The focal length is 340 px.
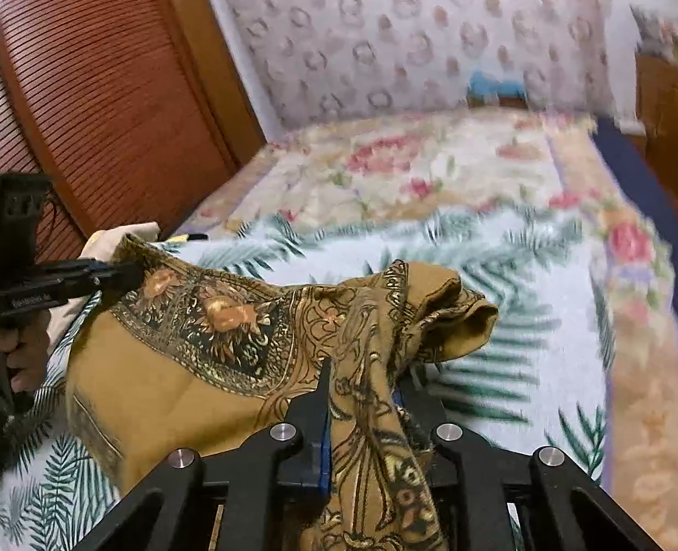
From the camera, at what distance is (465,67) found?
1524 mm

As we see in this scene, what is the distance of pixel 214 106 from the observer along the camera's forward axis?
3.929ft

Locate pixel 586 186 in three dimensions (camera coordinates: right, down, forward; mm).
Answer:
(663, -248, 710)

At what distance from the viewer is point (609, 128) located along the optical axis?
887 mm

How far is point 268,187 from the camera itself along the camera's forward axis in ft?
3.763

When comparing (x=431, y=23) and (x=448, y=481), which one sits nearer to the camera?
(x=448, y=481)

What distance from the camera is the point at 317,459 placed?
0.077m

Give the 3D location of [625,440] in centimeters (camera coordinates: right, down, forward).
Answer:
(38.5, 22.5, 29.1)

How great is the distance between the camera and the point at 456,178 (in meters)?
0.889

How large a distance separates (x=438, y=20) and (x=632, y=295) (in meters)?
1.692

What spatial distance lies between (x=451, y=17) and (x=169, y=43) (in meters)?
1.387

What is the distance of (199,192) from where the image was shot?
121.1 cm

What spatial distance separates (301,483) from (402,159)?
3.596 ft

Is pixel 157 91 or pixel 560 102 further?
pixel 560 102

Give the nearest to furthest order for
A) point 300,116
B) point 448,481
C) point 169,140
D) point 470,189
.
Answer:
point 448,481 → point 470,189 → point 169,140 → point 300,116

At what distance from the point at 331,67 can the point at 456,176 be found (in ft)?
4.505

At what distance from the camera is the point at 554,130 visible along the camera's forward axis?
0.947m

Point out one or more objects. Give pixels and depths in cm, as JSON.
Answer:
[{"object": "cream floral quilt", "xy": [422, 166], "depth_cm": 99.2}, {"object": "pale curtain", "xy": [411, 2], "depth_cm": 134.2}]
